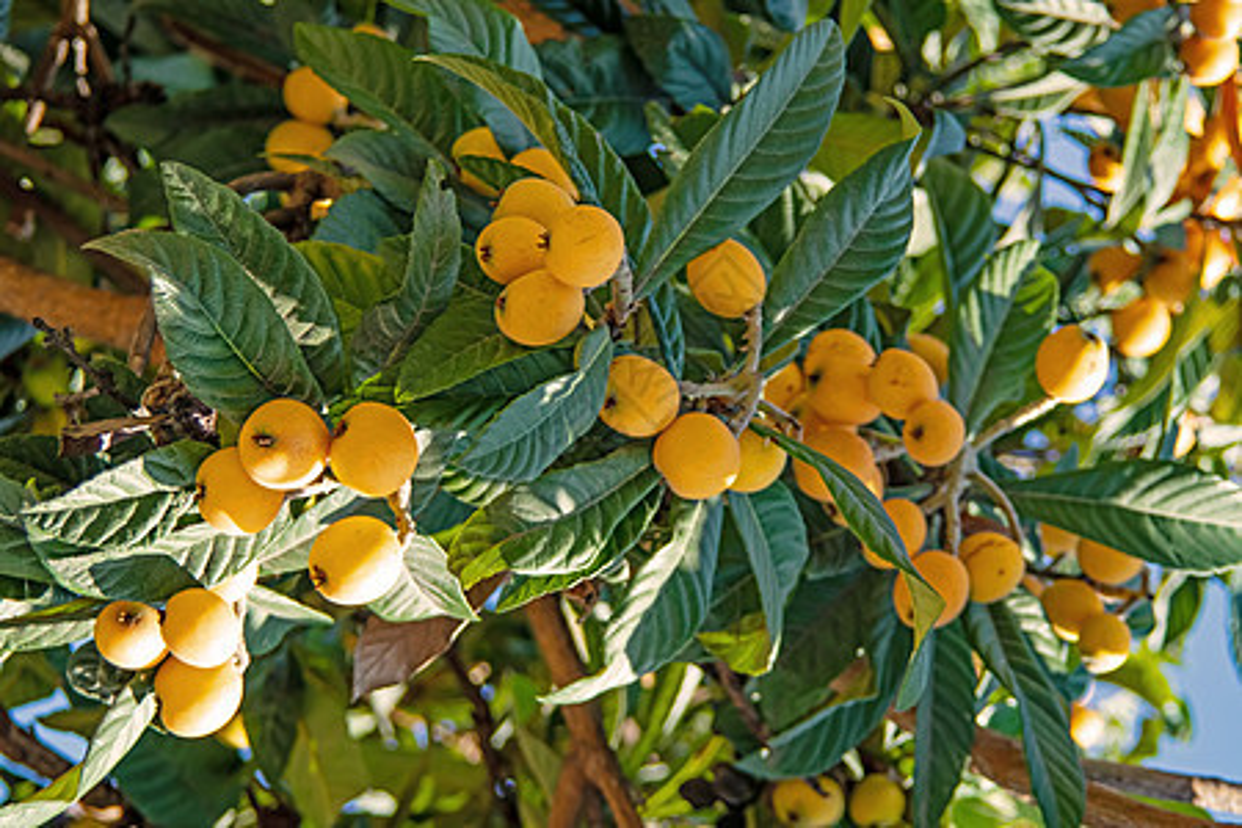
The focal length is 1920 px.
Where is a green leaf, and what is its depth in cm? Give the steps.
Location: (749, 155)
Endpoints: (636, 293), (840, 34)
Apparent span = √((840 - 636)² + (293 - 34)²) = 330 px
Real span ≈ 12.4 cm
Depth = focal length · real span / apparent span = 1920 · 12.4 / 330 = 72.1 cm
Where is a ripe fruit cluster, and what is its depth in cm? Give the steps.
Location: (180, 655)
Endpoints: (114, 603), (235, 713)
Apparent span = √((235 - 114)² + (713 - 603)²) = 164 px
Real span ≈ 6.0 cm
Depth = focal length · real span / apparent span = 1920 · 6.0 / 164 = 70.2 cm
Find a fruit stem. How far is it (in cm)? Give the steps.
Location: (1014, 420)
Endpoints: (972, 445), (1055, 401)
Apparent span = √((1055 - 972)² + (445 - 401)²) = 94 px
Real span ≈ 4.2 cm
Depth = focal length · real span / apparent span = 1920 · 4.2 / 94 = 85.8 cm
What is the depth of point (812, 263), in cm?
76.9
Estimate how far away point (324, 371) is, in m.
0.687
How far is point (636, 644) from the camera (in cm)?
76.2
